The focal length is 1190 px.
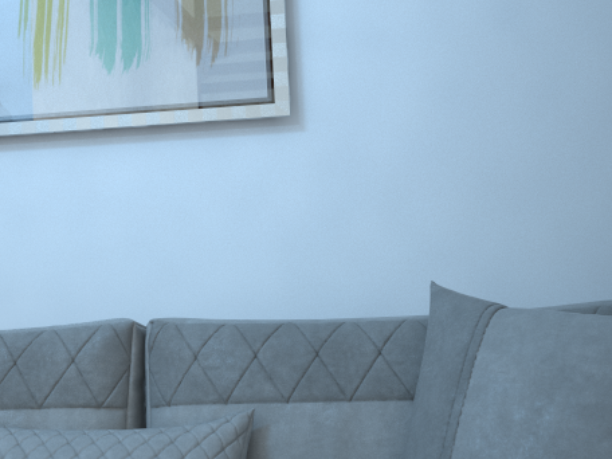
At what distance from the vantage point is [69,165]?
2.99 metres

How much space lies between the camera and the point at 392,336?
2.27m

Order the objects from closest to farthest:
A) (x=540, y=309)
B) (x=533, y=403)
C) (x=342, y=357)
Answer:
(x=533, y=403)
(x=540, y=309)
(x=342, y=357)

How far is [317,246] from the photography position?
2912mm

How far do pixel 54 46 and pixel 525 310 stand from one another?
148 centimetres

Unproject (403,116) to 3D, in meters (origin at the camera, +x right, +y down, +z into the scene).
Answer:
(0.24, -0.28, 2.90)

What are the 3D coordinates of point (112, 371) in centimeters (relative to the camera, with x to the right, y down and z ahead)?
(-38, 27, 231)

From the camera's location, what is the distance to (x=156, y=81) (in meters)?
2.94

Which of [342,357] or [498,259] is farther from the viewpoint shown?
[498,259]

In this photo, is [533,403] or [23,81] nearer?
[533,403]

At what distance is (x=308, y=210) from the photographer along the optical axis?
2918 mm

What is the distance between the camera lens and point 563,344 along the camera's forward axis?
1.97 m

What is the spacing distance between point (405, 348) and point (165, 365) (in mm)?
461

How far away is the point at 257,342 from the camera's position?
2295 mm

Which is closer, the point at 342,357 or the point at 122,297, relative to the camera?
the point at 342,357

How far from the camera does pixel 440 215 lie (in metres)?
2.88

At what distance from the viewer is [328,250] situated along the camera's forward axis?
115 inches

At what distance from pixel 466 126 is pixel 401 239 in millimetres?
311

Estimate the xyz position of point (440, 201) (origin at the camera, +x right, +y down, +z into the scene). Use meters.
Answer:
(0.32, -0.07, 2.88)

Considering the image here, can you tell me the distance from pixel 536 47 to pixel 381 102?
1.27 ft

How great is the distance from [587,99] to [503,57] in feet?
0.71

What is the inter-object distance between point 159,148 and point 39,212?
0.35m

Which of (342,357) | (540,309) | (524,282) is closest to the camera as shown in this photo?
(540,309)
